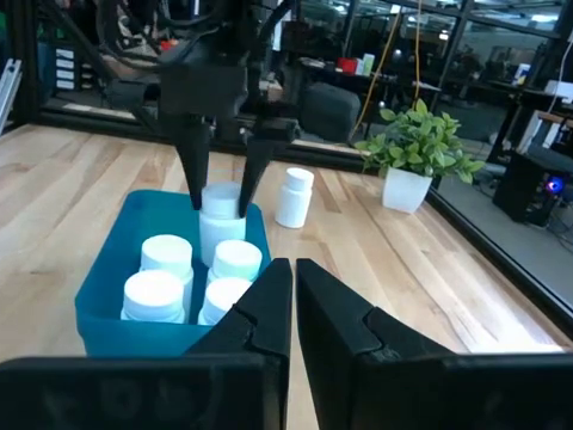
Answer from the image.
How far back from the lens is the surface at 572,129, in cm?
about 327.0 cm
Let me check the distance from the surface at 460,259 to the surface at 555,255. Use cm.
about 284.3 cm
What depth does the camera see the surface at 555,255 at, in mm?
about 2814 mm
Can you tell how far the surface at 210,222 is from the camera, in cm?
about 31.7 cm
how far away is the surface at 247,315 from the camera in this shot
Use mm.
about 71 mm
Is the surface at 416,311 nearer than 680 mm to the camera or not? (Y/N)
Y
